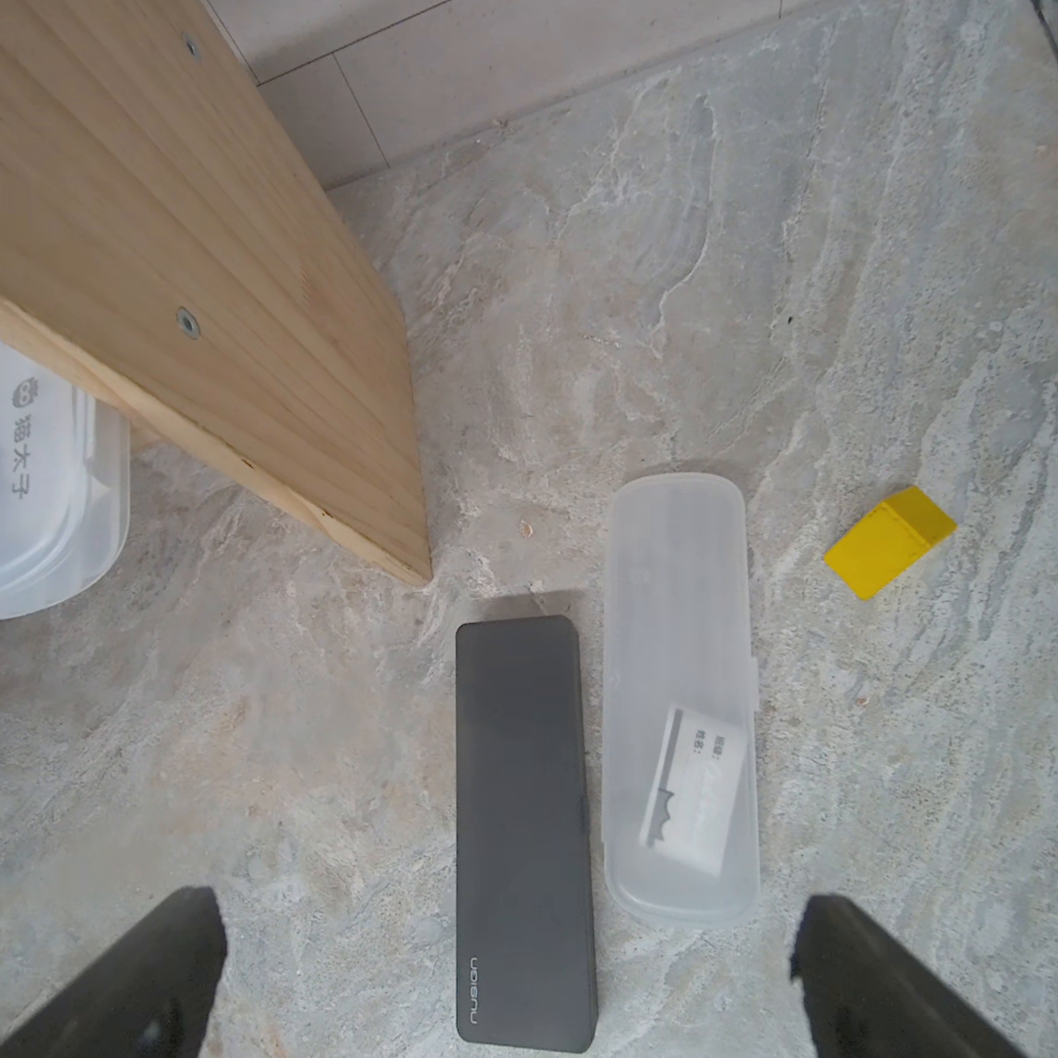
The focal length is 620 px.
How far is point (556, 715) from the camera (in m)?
0.333
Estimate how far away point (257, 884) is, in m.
0.386
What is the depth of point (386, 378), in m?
0.395
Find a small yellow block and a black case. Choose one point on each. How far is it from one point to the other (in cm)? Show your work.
Small yellow block: at (905, 525), depth: about 30.1 cm
Black case: at (523, 1003), depth: about 31.6 cm
Difference across the image: about 29.1 cm
Depth difference = 31.6 - 30.1 = 1.5 cm
Total distance = sqrt(difference across the image^2 + depth difference^2) = sqrt(29.1^2 + 1.5^2) = 29.1 cm
